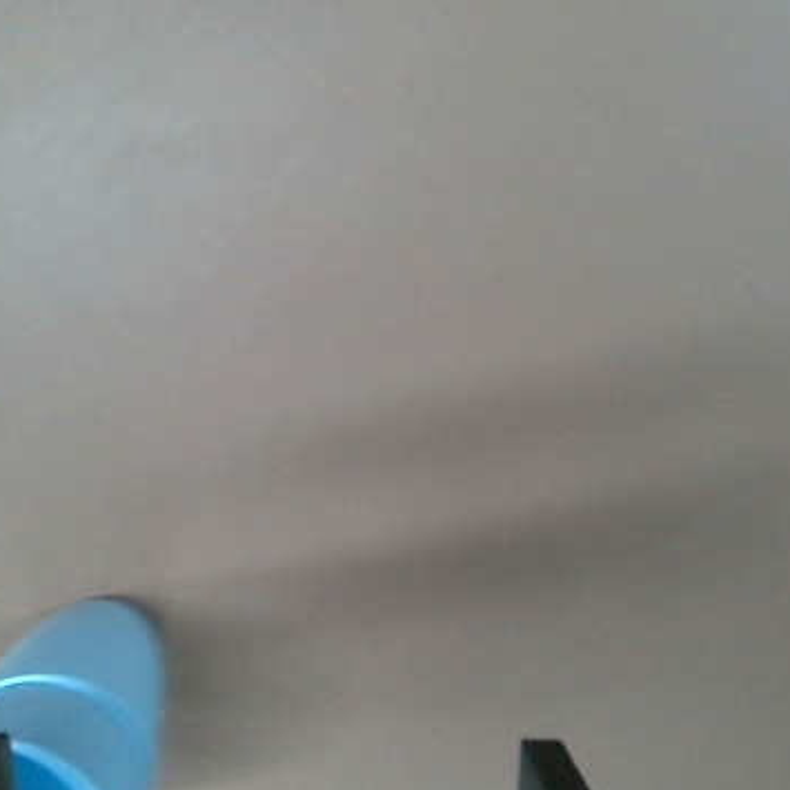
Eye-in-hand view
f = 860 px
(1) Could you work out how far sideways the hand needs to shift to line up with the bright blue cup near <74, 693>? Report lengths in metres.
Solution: left by 0.080
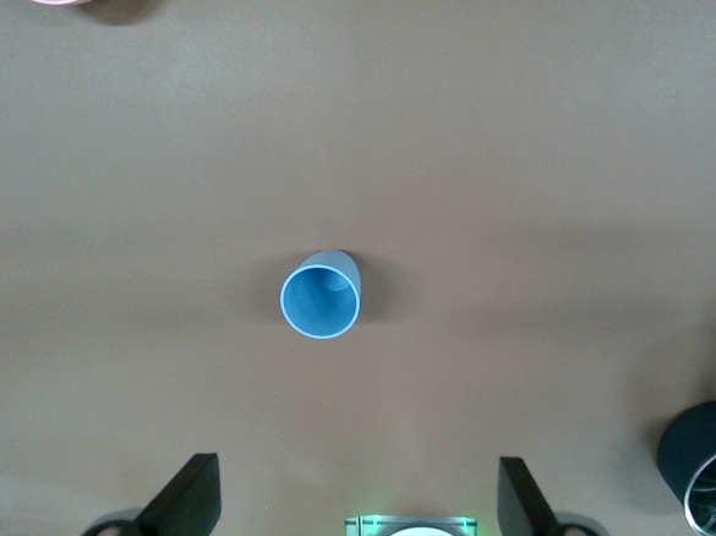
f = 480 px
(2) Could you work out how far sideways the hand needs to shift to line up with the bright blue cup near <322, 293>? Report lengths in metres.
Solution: left by 0.069
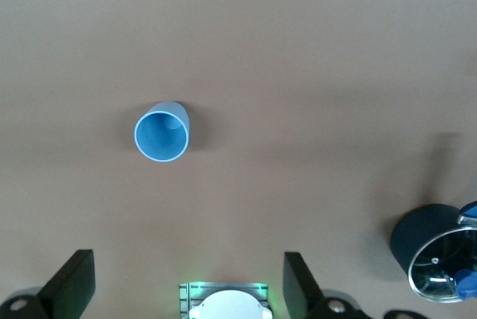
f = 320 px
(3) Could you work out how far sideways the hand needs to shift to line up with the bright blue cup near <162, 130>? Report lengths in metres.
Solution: left by 0.071
